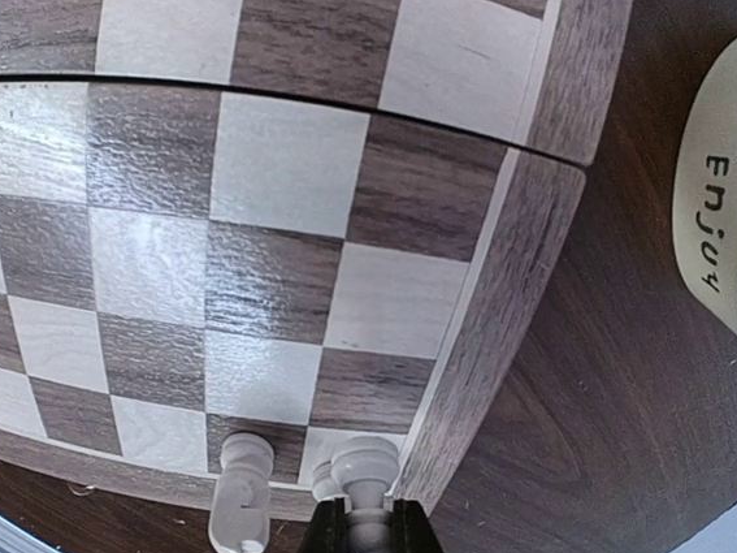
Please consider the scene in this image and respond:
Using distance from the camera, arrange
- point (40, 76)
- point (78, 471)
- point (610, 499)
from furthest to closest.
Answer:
point (610, 499), point (78, 471), point (40, 76)

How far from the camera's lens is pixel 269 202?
0.093m

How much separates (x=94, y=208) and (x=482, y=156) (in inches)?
3.52

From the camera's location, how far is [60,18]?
0.221ft

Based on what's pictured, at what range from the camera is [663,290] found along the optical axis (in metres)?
0.147

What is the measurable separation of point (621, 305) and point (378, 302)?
4.02 inches

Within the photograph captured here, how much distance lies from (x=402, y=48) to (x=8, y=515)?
1.046 ft

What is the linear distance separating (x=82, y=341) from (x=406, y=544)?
9.8 centimetres

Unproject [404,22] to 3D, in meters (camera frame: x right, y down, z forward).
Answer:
(0.007, -0.051, 0.078)

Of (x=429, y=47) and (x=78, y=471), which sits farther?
(x=78, y=471)

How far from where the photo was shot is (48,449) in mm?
123

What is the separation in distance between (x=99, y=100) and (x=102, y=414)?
9.4 cm

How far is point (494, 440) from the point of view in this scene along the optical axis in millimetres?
173

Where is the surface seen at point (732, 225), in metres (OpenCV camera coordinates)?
(0.110, -0.016, 0.101)

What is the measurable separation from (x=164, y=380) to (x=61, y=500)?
15.2 cm

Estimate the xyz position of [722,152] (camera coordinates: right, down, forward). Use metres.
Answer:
(0.108, -0.038, 0.101)

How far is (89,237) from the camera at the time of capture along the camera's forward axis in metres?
0.091

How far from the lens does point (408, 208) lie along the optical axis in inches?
3.80

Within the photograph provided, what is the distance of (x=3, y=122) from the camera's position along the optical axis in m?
0.075

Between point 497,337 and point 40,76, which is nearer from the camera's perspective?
point 40,76

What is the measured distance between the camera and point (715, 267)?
115 mm

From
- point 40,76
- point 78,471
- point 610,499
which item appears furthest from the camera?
point 610,499

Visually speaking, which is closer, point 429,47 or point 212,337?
point 429,47
